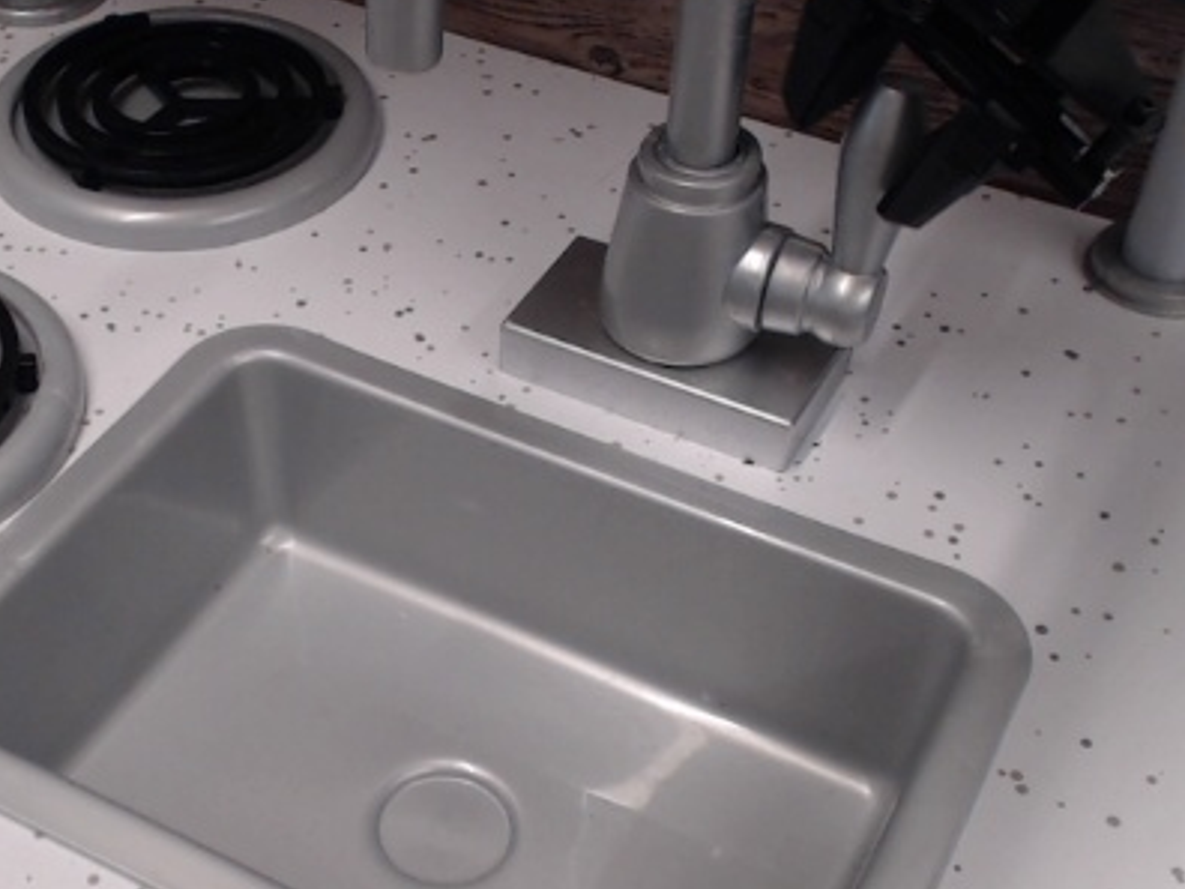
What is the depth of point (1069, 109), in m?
0.431
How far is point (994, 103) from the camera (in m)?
0.429
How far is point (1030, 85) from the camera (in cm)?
42.3
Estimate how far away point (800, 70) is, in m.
0.466
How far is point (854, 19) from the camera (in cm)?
44.4
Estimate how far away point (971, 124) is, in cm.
43.0
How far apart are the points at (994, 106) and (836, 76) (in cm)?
5.6
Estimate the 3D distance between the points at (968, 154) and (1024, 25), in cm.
3.3
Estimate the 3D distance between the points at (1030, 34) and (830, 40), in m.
0.053
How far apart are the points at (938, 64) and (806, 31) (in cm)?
3.5
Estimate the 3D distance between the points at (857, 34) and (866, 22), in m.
0.004
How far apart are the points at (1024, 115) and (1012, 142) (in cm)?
0.7
